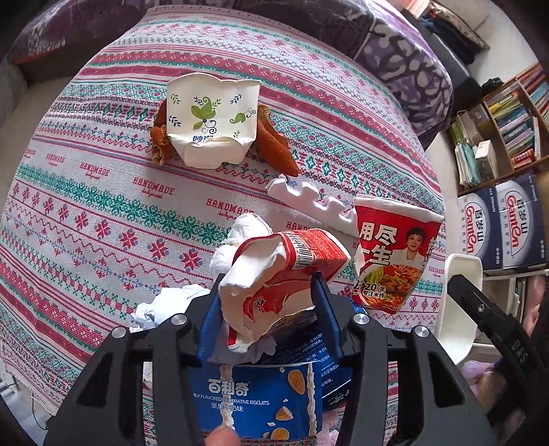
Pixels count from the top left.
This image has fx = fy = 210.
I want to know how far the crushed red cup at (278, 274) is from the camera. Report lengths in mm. 101 millimeters from the camera.
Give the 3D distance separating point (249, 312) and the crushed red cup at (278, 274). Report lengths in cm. Straight line: 2.5 centimeters.
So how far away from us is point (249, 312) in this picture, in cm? I'd say 10.2 centimeters.
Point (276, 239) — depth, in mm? Its depth is about 104 millimeters.
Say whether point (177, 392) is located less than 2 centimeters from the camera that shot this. Nope.
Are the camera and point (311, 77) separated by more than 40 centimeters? Nope.
